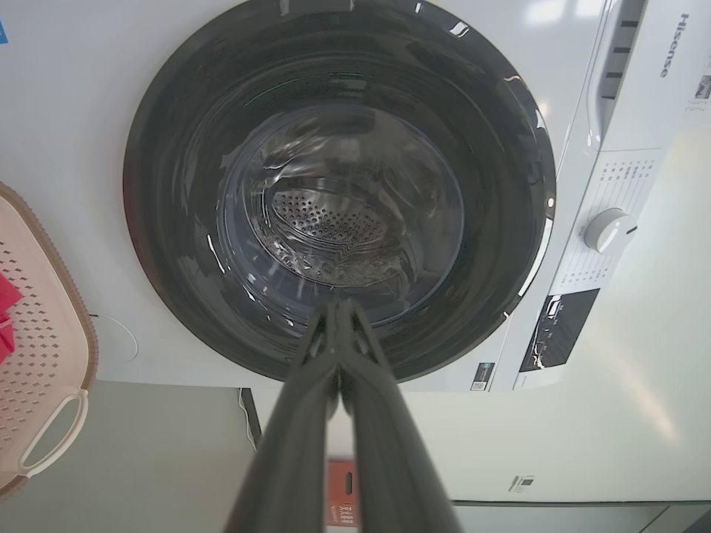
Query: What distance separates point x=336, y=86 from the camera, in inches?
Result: About 13.6 inches.
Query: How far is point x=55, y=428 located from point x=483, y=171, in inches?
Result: About 22.7 inches.
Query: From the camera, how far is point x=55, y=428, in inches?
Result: About 16.1 inches.
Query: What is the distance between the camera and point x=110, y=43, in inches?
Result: About 13.0 inches.
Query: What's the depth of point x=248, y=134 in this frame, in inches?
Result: About 15.1 inches.
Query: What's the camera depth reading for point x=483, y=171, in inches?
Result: About 14.7 inches.
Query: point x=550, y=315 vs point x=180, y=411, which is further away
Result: Point x=180, y=411.
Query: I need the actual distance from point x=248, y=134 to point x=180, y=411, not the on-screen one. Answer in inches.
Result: About 34.4 inches.
